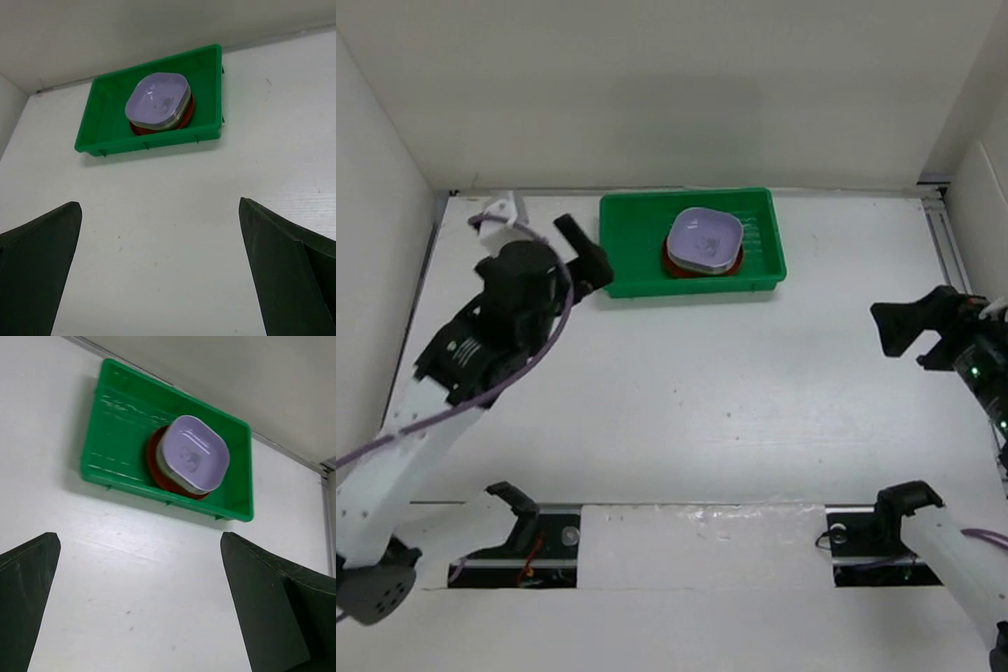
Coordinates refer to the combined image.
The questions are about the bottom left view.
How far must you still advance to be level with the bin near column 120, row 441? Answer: ~14.3 in
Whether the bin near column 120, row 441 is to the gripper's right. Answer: no
